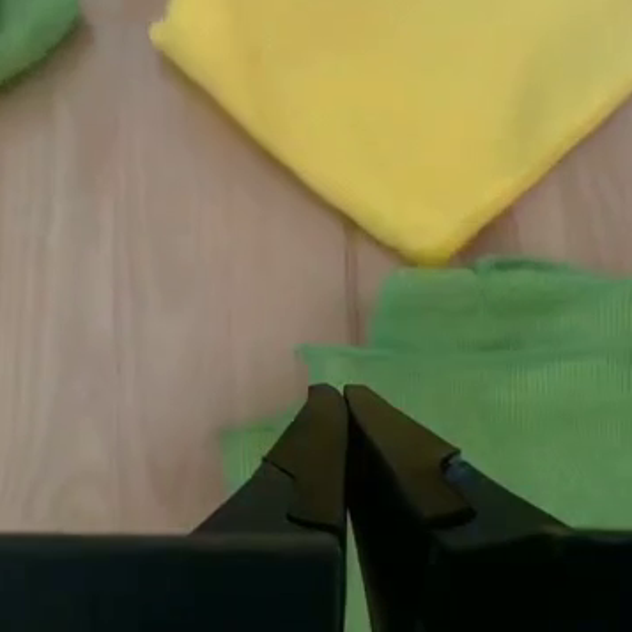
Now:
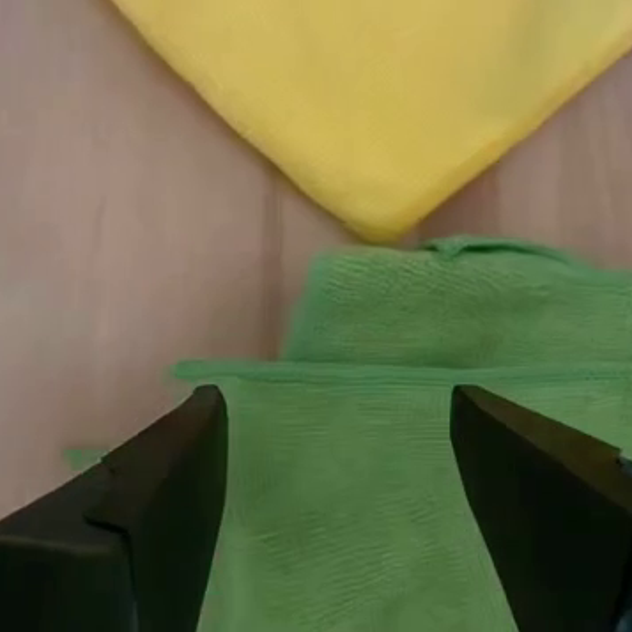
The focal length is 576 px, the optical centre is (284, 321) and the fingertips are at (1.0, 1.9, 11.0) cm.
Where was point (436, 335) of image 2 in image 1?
[477, 329]
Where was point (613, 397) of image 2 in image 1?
[617, 370]
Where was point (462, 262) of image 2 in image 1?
[493, 276]
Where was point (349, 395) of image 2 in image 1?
[417, 373]
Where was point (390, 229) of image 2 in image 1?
[437, 255]
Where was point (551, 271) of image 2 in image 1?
[561, 278]
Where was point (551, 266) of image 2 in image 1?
[561, 274]
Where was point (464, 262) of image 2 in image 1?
[494, 276]
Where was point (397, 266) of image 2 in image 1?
[443, 280]
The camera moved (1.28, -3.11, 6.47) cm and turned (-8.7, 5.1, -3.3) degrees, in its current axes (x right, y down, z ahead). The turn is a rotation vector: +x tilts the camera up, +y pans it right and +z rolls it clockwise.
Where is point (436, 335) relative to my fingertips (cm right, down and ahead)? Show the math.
Same point in image 1: (477, 329)
Lens distortion: small
With the camera's turn undone = (477, 329) rotated by (8.7, -5.1, 3.3) degrees = (424, 251)
Parallax in y = 251 - 335 = -84 px
Pixels from centre = 251 - 321 = -70 px
Depth = (focal length × move down - pixels from centre × move ahead) / parallax = (576 × (-3.11) - (-70) × 6.47) / (-84) = (-1791.36 - (-452.9)) / (-84) = -1338.46 / (-84) = 15.9 cm
Right of the camera = (x - centre x) × depth / focal length = (436 - 284) × 15.9 / 576 = 4.2 cm
Down from the camera = (y - centre y) × depth / focal length = (335 - 321) × 15.9 / 576 = 0.4 cm
Offset = (right, down, depth) - fingertips = (4.2, 0.4, 15.9) - (1.0, 1.9, 11.0) = (3.2, -1.5, 4.9) cm
Between the fingers? no
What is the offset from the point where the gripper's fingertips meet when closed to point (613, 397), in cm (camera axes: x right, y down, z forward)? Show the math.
Same point in image 1: (617, 370)
Lens distortion: small
With the camera's turn undone = (617, 370) rotated by (8.7, -5.1, 3.3) degrees = (550, 299)
Parallax in y = 299 - 397 = -98 px
Pixels from centre = 299 - 321 = -22 px
Depth = (focal length × move down - pixels from centre × move ahead) / parallax = (576 × (-3.11) - (-22) × 6.47) / (-98) = (-1791.36 - (-142.34)) / (-98) = -1649.02 / (-98) = 16.8 cm
Right of the camera = (x - centre x) × depth / focal length = (613 - 284) × 16.8 / 576 = 9.6 cm
Down from the camera = (y - centre y) × depth / focal length = (397 - 321) × 16.8 / 576 = 2.2 cm
Offset = (right, down, depth) - fingertips = (9.6, 2.2, 16.8) - (1.0, 1.9, 11.0) = (8.6, 0.3, 5.8) cm
Between the fingers? no
